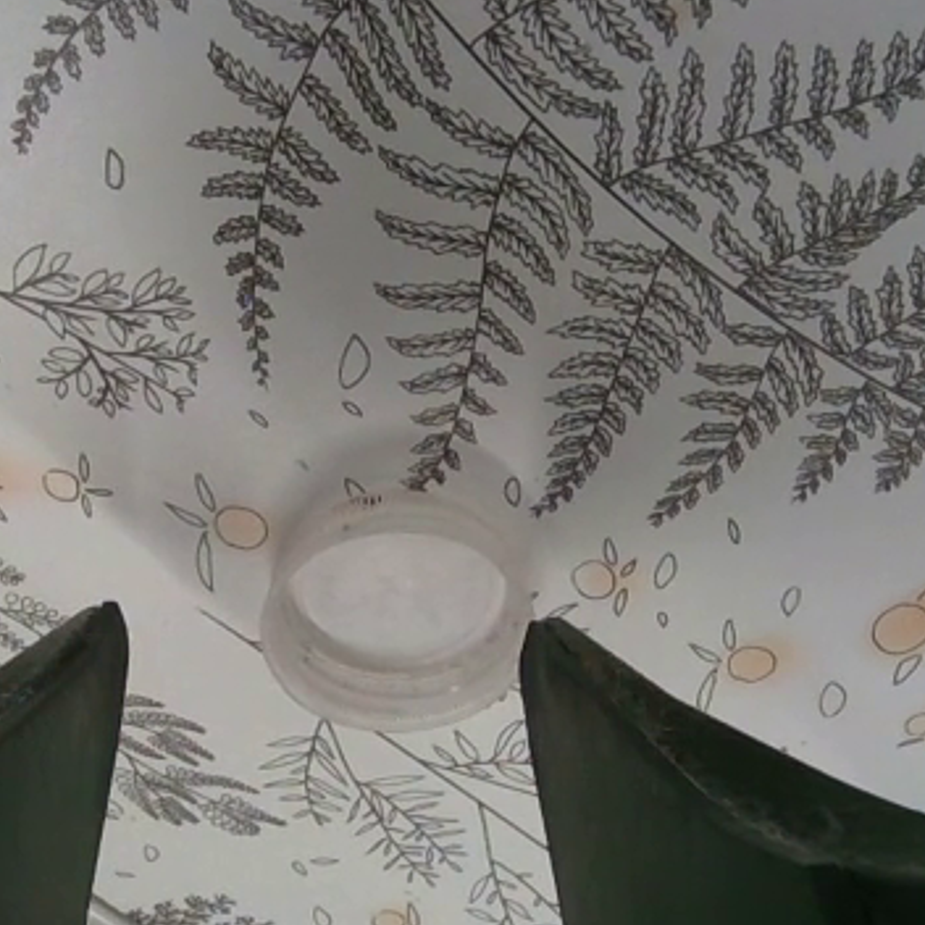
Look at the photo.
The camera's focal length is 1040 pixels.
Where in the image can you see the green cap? I don't see the green cap anywhere in the frame.
Am I to the right of the white cap near (390, 605), meaning I should slide left? True or false? False.
